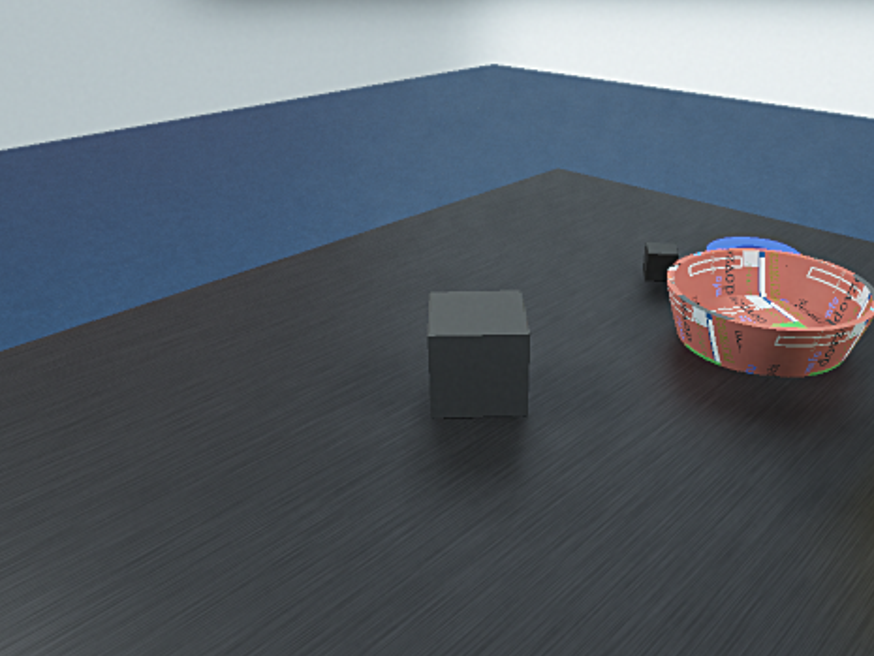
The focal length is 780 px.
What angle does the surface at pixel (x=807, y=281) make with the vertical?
16°
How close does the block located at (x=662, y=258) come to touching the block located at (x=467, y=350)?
169 mm
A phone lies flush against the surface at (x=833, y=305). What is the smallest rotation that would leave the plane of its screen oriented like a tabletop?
72°
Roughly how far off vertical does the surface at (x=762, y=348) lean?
16°
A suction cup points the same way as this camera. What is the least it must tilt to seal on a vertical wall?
27°
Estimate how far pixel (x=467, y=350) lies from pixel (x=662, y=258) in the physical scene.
238 mm
